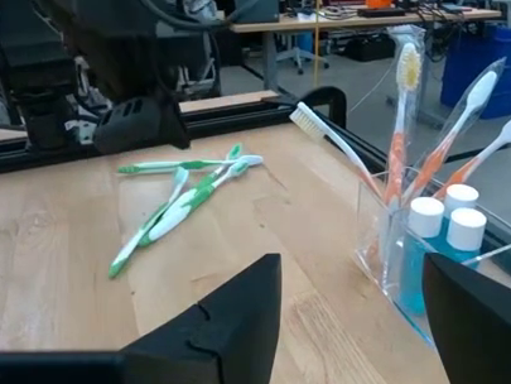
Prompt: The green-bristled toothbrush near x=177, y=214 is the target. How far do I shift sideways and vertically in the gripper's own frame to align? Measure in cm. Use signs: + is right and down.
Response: -15.7, 11.3

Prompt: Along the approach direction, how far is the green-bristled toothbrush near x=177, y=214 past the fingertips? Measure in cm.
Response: 30.6

